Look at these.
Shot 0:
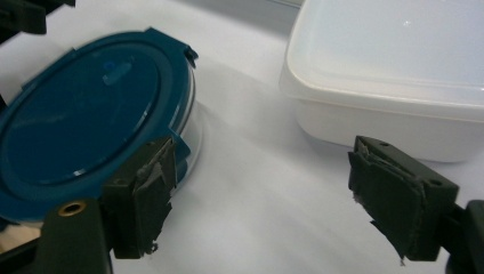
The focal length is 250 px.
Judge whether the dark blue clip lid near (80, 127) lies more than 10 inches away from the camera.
No.
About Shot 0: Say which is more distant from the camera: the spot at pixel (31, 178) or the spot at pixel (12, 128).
spot at pixel (12, 128)
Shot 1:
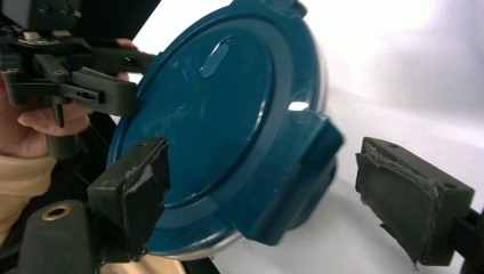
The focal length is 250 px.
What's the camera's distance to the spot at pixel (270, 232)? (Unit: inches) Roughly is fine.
4
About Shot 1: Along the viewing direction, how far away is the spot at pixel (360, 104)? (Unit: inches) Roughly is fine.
6
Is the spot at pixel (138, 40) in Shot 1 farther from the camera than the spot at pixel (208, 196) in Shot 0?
Yes.
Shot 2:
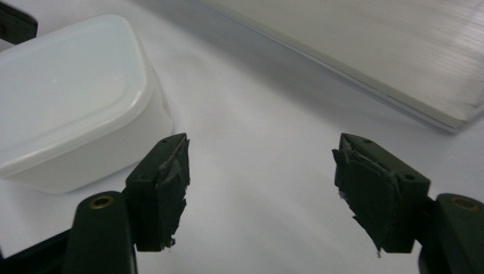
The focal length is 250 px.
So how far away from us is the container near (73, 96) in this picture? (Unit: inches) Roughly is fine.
6
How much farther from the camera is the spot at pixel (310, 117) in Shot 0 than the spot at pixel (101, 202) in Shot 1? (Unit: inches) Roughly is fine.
4
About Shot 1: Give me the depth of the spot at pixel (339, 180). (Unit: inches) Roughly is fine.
6
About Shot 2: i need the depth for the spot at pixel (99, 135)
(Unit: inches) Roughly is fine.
6
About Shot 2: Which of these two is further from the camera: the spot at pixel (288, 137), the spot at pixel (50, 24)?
spot at pixel (50, 24)
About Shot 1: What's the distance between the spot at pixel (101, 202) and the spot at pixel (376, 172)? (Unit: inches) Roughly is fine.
3
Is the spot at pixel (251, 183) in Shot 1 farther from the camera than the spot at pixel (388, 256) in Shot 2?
No.
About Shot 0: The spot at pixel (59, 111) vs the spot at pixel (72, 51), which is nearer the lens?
spot at pixel (59, 111)
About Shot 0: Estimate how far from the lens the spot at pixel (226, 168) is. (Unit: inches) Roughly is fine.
8
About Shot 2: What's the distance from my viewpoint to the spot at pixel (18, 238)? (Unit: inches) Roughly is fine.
7
